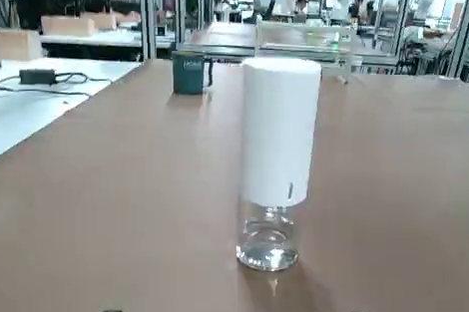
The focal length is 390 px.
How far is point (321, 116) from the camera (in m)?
0.863
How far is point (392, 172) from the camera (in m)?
0.589
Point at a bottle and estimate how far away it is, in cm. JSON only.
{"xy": [279, 86], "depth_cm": 27.8}
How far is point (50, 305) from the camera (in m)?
0.300
